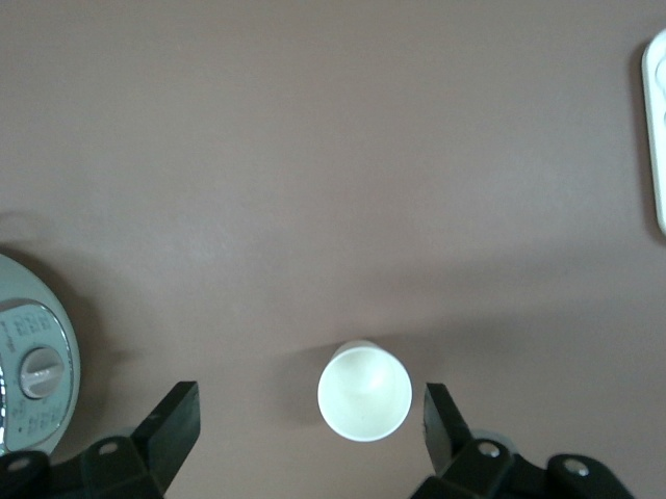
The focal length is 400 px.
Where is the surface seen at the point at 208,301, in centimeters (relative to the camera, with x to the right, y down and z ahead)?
(-13.0, 4.9, 41.1)

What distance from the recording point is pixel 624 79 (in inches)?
16.45

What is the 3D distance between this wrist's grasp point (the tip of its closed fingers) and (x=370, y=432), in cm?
19.1

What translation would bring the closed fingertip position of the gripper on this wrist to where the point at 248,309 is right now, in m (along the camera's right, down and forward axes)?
(-0.079, -0.006, 0.247)

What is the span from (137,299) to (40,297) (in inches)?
3.21

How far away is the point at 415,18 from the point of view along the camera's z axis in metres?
0.416

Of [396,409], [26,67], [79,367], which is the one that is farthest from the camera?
[26,67]

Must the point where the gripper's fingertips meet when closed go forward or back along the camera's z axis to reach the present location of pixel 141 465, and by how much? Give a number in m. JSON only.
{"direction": "back", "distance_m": 0.068}

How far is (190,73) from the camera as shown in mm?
412

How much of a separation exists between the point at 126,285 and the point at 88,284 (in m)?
0.038

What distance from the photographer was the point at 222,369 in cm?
41.0

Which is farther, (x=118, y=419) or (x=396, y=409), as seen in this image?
(x=118, y=419)

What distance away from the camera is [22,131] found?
0.409 metres

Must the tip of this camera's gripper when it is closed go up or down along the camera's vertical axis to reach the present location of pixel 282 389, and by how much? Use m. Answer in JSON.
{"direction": "down", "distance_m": 0.076}

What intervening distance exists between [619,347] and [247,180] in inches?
16.62

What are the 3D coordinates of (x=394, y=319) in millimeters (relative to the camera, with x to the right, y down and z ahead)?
(60, 67, 412)

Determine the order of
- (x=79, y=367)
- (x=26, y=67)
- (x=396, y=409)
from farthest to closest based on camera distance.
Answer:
(x=26, y=67), (x=79, y=367), (x=396, y=409)

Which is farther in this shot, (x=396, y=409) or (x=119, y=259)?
(x=119, y=259)

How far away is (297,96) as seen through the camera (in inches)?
16.27

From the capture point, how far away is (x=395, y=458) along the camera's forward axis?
41.1cm

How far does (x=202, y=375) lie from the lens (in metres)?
0.410

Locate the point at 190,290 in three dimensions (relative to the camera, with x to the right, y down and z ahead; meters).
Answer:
(-0.148, 0.037, 0.411)

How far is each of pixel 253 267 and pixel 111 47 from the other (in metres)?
0.270

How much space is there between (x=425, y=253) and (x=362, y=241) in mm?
65

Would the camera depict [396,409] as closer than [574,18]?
Yes

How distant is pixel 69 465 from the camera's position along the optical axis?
107mm

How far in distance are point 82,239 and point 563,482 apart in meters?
0.450
